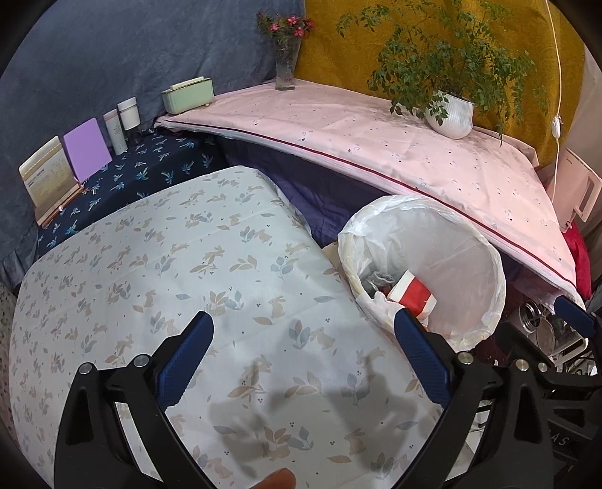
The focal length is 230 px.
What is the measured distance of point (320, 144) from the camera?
1.381 feet

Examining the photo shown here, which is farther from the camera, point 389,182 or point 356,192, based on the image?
point 356,192

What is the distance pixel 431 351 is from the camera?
0.07m

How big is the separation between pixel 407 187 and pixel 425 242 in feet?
0.35

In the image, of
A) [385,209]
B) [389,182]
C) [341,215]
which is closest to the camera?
[385,209]

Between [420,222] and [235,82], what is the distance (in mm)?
1084

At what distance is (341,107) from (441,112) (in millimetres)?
325

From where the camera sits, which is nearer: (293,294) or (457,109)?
(293,294)

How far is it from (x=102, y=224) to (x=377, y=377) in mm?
513

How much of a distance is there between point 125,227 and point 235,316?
0.924 ft

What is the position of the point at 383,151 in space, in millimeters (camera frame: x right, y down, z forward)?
(160, -182, 408)

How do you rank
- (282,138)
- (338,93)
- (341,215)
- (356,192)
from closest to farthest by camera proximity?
(282,138)
(356,192)
(341,215)
(338,93)

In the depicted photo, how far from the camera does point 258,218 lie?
0.33 m

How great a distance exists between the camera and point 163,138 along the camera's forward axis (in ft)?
2.32

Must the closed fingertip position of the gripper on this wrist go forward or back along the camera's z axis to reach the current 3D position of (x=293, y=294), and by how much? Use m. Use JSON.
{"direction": "forward", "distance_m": 0.111}

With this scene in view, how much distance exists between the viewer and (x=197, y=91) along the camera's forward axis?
67.1 cm

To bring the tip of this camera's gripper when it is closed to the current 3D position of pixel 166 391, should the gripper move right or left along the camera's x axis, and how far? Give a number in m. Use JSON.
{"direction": "left", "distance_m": 0.047}

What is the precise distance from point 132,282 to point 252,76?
1.16m

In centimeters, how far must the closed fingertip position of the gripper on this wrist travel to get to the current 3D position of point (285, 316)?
10.3

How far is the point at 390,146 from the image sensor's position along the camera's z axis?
0.45m

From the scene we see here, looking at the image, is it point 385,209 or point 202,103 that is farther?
point 202,103

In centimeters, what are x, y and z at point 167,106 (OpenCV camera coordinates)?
(-52.2, -53.6, 67.2)

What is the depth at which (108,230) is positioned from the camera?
1.050 feet

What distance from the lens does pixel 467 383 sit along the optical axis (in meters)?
0.05

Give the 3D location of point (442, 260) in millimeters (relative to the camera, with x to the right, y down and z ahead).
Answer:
(258, 29, 370)

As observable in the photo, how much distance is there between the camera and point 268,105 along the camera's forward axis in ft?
2.25

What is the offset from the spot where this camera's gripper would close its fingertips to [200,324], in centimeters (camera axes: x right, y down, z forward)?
(-4.6, 0.2, -3.7)
